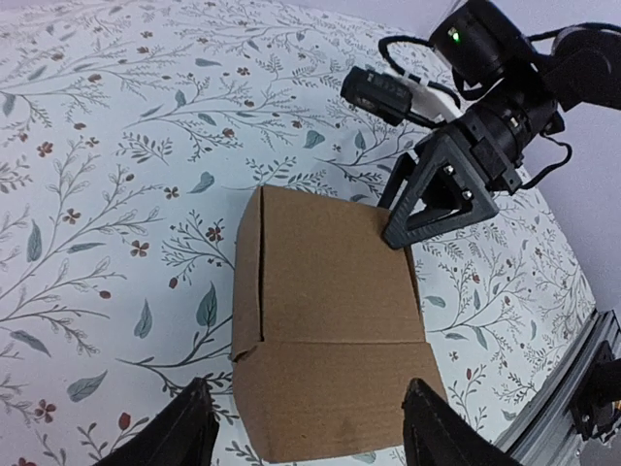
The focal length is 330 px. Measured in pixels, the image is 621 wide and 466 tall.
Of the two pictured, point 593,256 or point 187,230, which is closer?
point 187,230

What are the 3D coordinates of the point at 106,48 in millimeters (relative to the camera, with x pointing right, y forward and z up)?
(-239, 303, 213)

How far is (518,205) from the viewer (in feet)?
1.47

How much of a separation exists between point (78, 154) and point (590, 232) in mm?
765

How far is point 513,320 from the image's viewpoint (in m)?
0.32

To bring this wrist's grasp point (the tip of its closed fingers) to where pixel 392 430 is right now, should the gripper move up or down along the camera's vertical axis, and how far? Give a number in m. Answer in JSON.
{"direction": "down", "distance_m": 0.047}

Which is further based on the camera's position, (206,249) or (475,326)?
(475,326)

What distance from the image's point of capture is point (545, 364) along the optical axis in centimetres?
30.9

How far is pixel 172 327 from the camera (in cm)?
20.1

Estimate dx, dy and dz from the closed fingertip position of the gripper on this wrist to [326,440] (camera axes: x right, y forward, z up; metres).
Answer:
(0.008, 0.034, -0.042)

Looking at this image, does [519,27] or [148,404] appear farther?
[519,27]

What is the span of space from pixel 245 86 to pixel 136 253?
0.737ft

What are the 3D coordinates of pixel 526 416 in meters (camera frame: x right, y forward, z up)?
(0.236, 0.263, -0.203)

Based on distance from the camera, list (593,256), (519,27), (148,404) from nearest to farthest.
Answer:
(148,404) → (593,256) → (519,27)

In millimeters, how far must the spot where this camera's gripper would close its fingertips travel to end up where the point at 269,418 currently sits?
48

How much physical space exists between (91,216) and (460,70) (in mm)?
320

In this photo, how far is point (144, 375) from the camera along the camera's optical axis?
0.584 ft

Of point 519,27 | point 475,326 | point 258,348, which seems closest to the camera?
point 258,348

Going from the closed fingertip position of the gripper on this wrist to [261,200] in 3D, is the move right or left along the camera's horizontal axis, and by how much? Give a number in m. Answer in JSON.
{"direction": "left", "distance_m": 0.028}

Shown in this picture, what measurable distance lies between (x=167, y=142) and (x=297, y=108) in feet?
0.50

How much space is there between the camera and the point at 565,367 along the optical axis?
321 mm

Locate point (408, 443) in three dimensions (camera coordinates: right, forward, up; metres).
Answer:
(0.031, 0.085, -0.067)

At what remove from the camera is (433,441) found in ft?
0.22

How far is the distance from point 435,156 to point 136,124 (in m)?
0.26

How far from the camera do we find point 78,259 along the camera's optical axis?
0.20m

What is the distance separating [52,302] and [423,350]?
241 mm

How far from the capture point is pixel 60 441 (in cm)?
13.4
